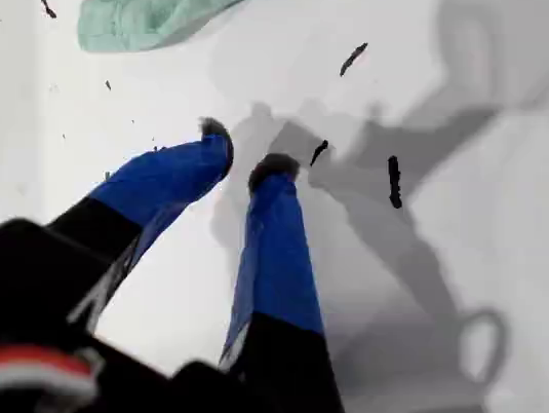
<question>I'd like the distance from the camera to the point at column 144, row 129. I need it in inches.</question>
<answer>about 8.4 in</answer>
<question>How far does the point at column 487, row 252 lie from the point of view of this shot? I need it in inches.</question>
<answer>about 6.4 in</answer>
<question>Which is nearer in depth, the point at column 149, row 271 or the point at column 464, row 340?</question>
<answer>the point at column 464, row 340</answer>
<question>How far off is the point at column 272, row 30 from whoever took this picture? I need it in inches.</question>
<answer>about 6.9 in</answer>
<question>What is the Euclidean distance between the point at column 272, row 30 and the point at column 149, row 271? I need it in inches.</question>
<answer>about 4.8 in</answer>
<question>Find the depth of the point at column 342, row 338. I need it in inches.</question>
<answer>about 7.6 in</answer>
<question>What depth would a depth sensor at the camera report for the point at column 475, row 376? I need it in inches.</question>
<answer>about 6.8 in</answer>
